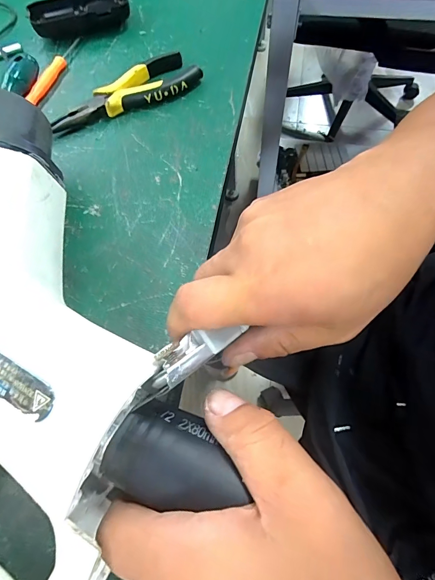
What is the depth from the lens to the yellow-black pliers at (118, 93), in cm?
32.5
